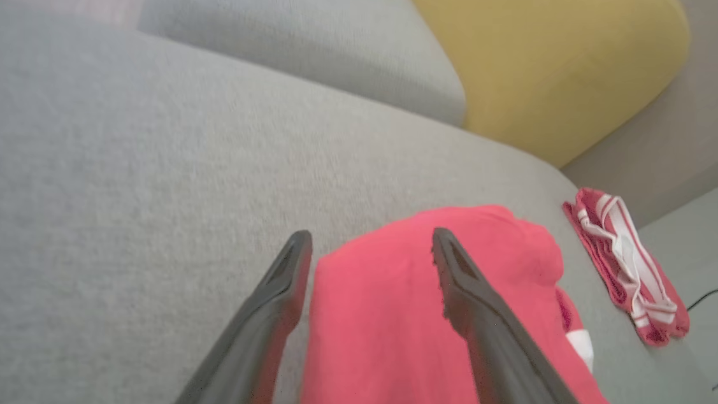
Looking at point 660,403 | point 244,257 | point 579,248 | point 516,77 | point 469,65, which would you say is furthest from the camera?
point 469,65

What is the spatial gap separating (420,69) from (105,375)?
0.582 m

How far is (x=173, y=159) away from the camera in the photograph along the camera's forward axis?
16.6 cm

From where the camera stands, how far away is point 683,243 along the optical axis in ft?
2.458

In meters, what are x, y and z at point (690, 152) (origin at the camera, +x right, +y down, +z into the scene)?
(0.698, -0.106, 0.603)

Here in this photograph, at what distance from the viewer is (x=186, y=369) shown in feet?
0.377

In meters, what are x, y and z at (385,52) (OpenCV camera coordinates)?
(0.045, -0.249, 0.522)

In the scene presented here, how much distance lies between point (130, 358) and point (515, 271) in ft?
0.568

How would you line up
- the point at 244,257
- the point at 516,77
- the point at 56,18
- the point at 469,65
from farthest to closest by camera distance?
the point at 469,65
the point at 516,77
the point at 56,18
the point at 244,257

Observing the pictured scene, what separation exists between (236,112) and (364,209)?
108 millimetres

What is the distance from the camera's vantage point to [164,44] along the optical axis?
22.7 cm

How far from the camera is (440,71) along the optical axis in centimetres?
61.8

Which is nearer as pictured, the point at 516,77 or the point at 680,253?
the point at 516,77

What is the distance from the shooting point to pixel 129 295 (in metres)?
0.120

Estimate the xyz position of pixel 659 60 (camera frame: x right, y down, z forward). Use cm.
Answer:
(56.1, -26.6, 54.3)

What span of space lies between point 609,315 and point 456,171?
220 millimetres

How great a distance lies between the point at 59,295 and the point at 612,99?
0.825 meters

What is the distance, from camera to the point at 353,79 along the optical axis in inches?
19.53

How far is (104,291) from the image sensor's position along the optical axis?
0.384 feet

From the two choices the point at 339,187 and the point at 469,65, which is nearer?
the point at 339,187

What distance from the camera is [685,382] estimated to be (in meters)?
0.333

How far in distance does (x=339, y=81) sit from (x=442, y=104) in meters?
0.219
